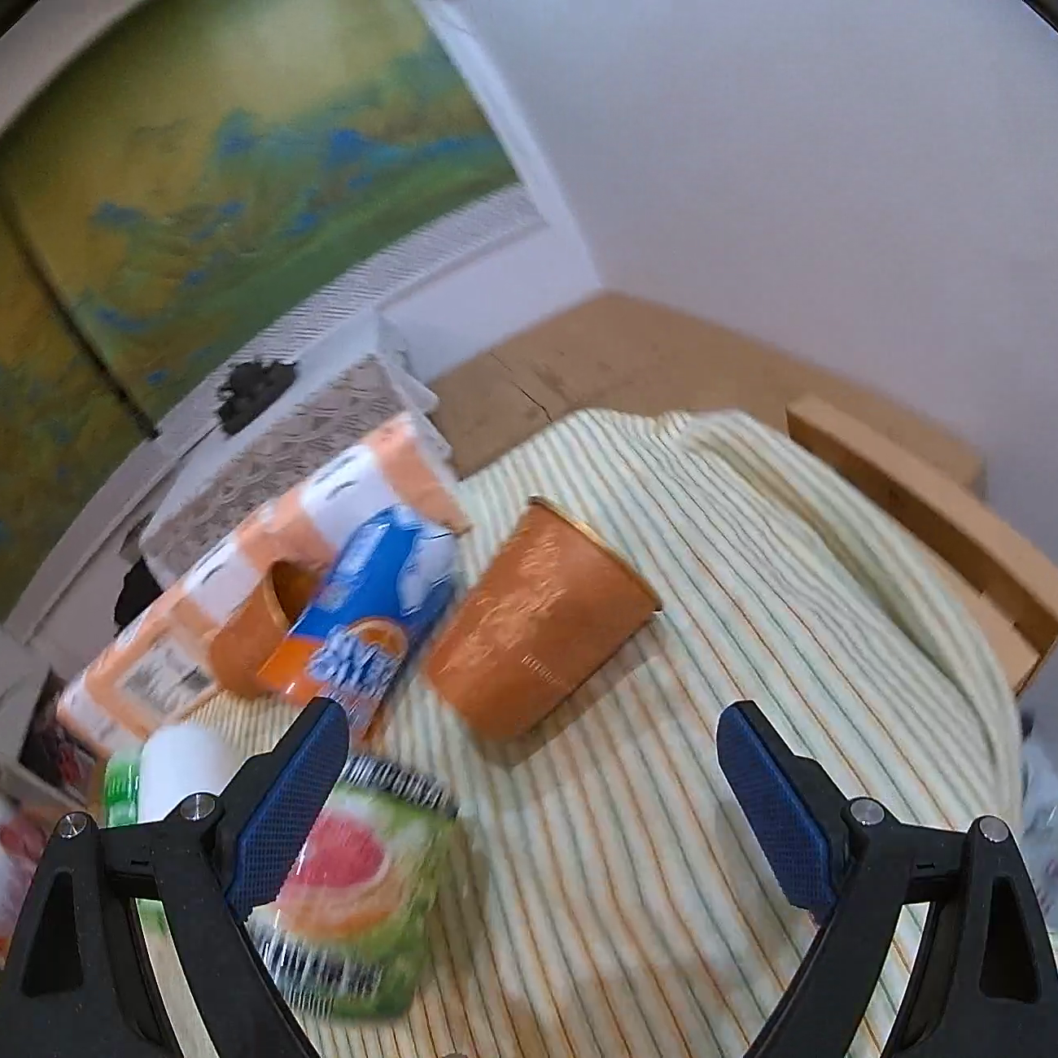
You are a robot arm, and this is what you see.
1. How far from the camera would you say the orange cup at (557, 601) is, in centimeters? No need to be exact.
18 cm
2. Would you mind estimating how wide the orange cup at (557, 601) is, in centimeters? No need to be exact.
6 cm
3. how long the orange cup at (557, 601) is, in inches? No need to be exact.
3 in
